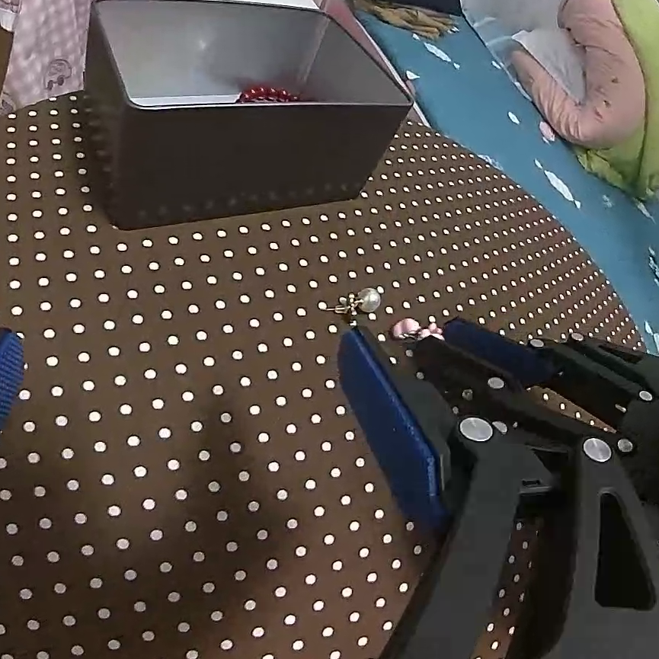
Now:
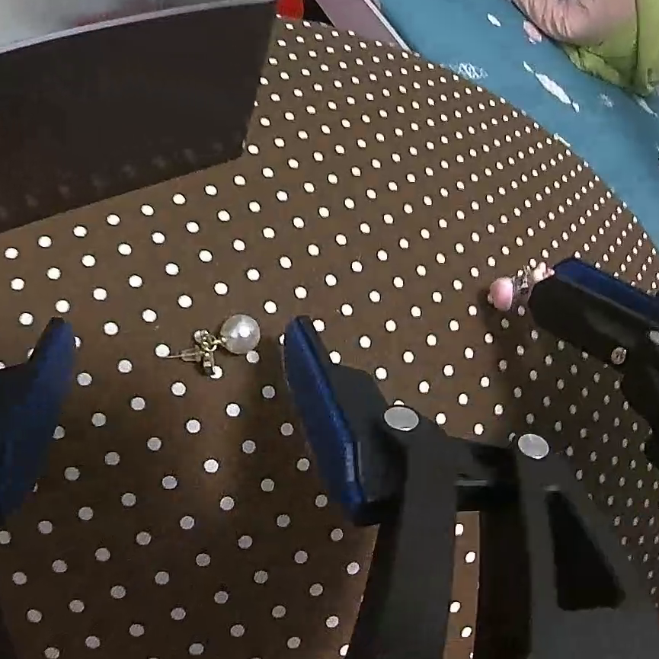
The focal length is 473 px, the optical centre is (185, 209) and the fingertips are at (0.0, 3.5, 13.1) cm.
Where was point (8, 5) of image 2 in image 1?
[188, 62]
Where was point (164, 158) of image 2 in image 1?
[296, 193]
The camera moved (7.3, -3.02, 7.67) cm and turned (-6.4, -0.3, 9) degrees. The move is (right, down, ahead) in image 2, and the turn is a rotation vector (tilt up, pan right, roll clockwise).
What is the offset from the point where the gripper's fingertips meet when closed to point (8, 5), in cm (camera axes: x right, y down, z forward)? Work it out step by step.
Match in image 1: (188, 62)
Lens distortion: too large to triangulate
Depth by eye ~ 17.9 cm
Right of the camera ~ -7.6 cm
Down from the camera ~ -8.7 cm
From the fingertips = (right, down, depth) - fingertips = (-7.6, -8.7, 17.9) - (0.0, 3.5, 13.1) = (-7.6, -12.2, 4.8) cm
Between the fingers? no
